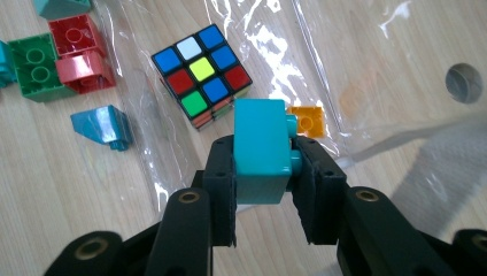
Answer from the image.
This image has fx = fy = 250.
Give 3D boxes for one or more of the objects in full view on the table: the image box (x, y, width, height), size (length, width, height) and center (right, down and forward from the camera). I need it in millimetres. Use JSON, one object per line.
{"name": "blue sloped toy block", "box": [71, 105, 61, 46], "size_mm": [36, 35, 32], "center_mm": [-114, -4, 208]}
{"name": "red toy block", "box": [55, 52, 60, 42], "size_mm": [35, 22, 32], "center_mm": [-131, -54, 212]}

